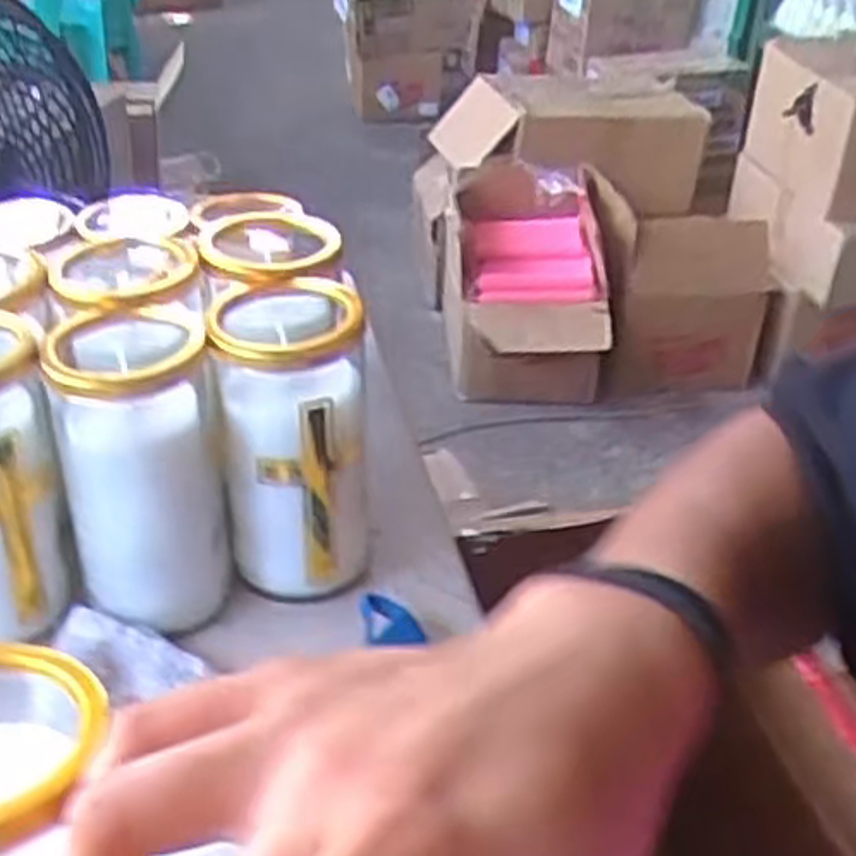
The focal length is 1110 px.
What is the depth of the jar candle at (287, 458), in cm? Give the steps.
Opposite edges: (283, 280), (317, 599)
Physical span ~ 14.8 cm
Span in the image = sqrt((317 - 283)**2 + (599 - 280)**2) = 321 px
Distance = focal length * physical span / span in the image = 1110 * 14.8 / 321 = 51.2 cm
